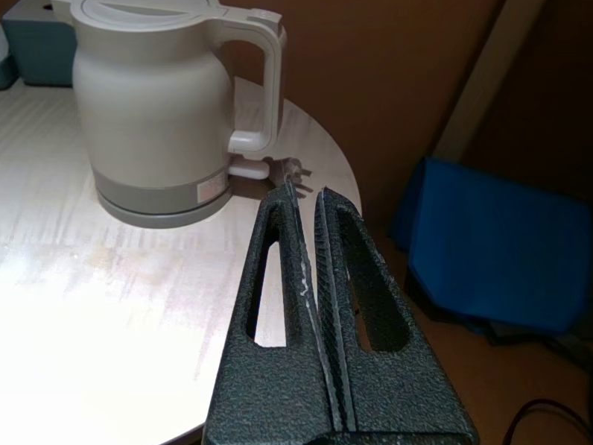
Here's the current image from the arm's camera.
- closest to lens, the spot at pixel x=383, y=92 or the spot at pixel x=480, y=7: spot at pixel x=480, y=7
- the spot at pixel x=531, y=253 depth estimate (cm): 73.5
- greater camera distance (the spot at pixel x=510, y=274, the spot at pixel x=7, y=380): spot at pixel x=510, y=274
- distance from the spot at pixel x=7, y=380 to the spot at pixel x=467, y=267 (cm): 60.5
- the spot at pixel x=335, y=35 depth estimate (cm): 69.8
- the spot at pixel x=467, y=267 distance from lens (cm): 71.9
